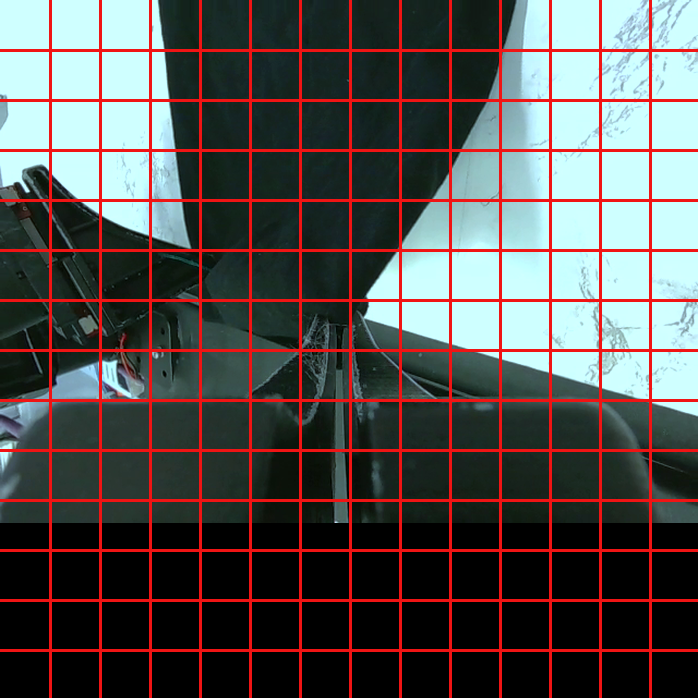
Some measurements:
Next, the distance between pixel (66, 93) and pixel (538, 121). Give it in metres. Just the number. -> 0.426
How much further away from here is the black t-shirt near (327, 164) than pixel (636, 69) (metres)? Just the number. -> 0.068
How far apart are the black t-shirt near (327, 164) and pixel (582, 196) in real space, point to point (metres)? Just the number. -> 0.125
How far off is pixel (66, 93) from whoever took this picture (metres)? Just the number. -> 0.404
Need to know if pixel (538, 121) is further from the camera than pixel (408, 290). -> no
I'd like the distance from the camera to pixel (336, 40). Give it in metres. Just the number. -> 0.221
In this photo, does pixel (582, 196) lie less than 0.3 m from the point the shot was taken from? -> yes
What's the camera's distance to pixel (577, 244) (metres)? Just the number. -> 0.185
